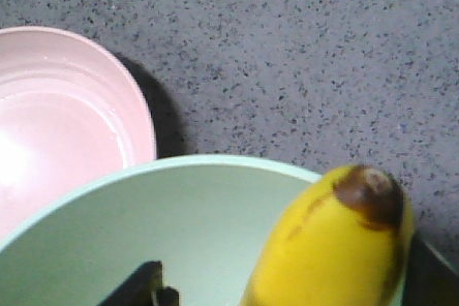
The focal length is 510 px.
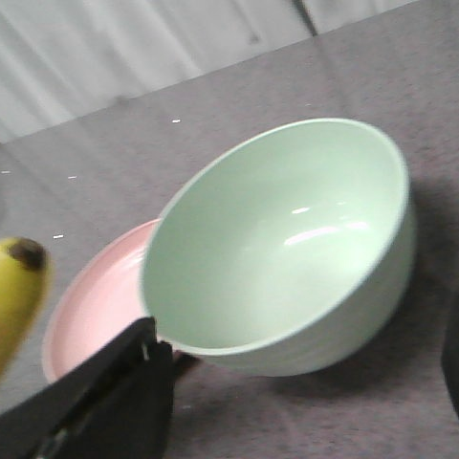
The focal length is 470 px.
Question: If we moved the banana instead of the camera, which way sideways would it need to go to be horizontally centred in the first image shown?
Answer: left

